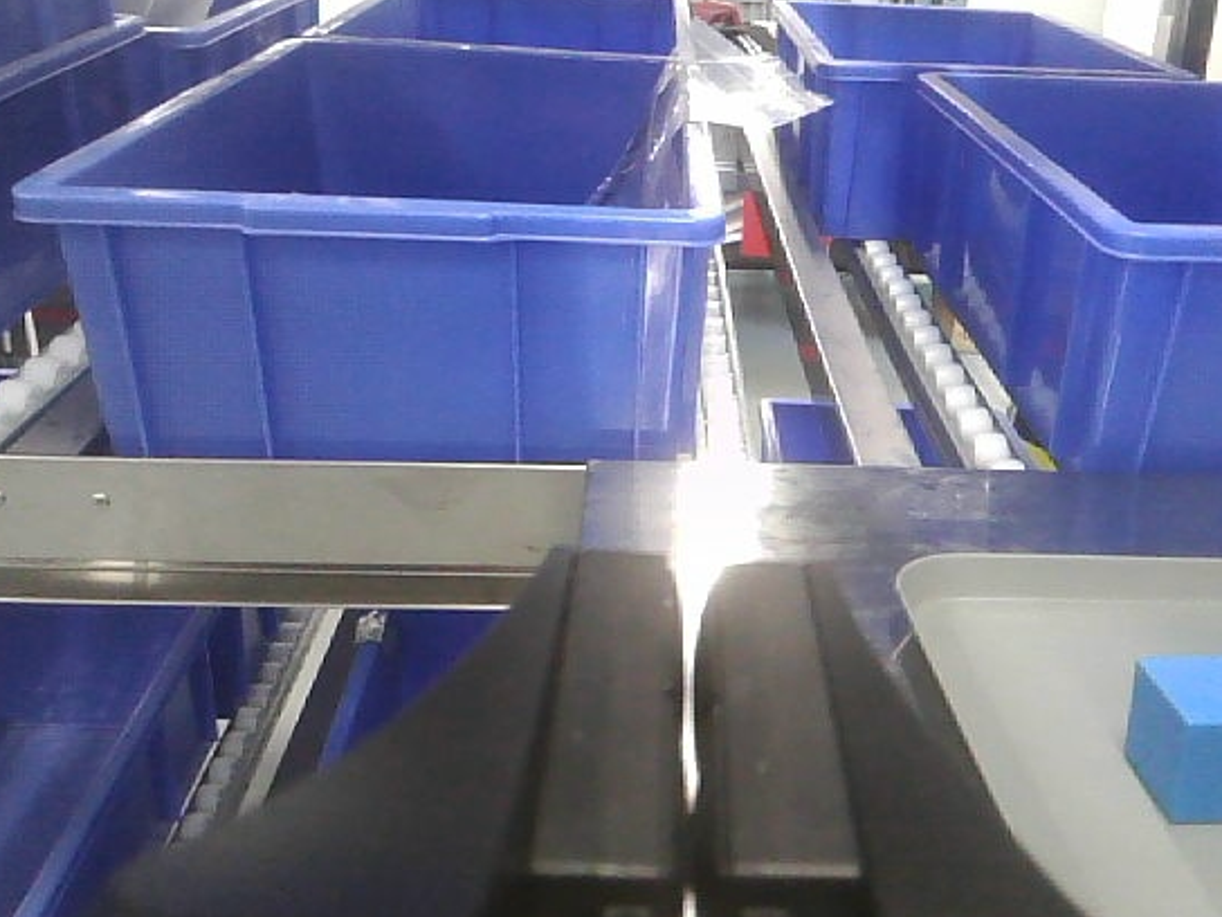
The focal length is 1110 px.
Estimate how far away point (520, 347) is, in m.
0.581
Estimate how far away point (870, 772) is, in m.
0.082
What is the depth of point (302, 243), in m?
0.549
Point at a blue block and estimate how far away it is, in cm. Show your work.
Position in the image: (1211, 745)
Edges: (1214, 657), (1214, 821)
Size in the image = 821 − 657 = 164 px
Physical size ≈ 4.8 cm
Depth = focal length × physical size ÷ size in the image = 1110 × 4.8 ÷ 164 = 32.5 cm
